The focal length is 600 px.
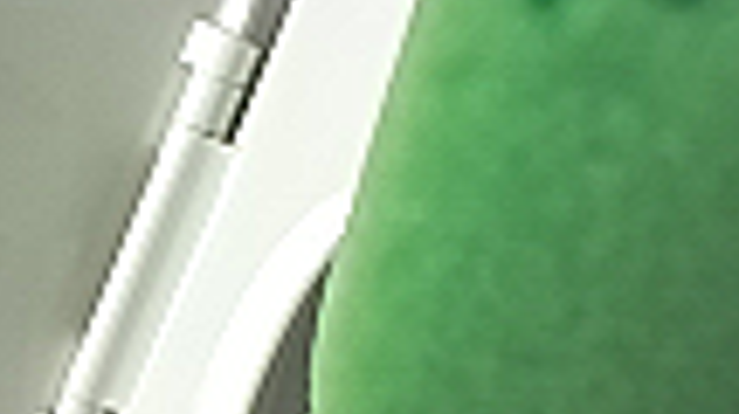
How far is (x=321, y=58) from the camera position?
0.237 m

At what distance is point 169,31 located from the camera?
0.248 meters

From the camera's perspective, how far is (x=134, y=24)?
240 mm

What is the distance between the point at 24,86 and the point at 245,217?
0.096 m

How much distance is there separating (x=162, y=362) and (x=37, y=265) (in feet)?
0.216

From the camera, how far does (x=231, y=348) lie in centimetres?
23.6

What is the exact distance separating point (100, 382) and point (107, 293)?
3.9cm

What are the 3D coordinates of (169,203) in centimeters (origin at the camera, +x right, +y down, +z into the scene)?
(-8.4, -0.1, 25.0)

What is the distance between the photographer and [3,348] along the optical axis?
24.9 centimetres

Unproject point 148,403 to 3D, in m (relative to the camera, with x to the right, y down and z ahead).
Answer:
(-0.095, 0.084, 0.250)

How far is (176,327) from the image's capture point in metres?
0.250

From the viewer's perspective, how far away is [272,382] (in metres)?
0.237

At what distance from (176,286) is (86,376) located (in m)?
0.057

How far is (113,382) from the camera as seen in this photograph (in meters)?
0.255

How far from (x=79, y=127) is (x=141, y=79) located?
0.032 m

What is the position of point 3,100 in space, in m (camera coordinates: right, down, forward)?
(-0.137, -0.040, 0.222)

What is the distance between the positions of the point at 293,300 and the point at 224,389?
4.7 centimetres

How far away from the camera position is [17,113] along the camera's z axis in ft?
0.743
